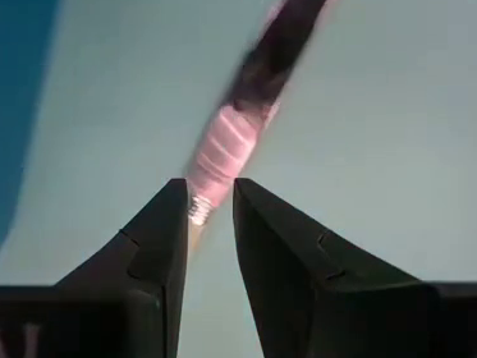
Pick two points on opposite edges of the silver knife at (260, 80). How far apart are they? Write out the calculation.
Actual span: about 1.8 cm
Edge pixels: (239, 69), (280, 91)
Apparent span = sqrt((280 - 239)^2 + (91 - 69)^2) = 47 px
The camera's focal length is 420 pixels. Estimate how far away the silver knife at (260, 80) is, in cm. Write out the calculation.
Depth = focal length * actual span / apparent span = 420 * 1.8 / 47 = 16.1 cm
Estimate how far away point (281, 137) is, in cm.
17.2
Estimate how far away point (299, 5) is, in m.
0.150
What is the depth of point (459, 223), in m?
0.174
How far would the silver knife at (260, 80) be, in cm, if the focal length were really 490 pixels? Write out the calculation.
Depth = focal length * actual span / apparent span = 490 * 1.8 / 47 = 18.8 cm
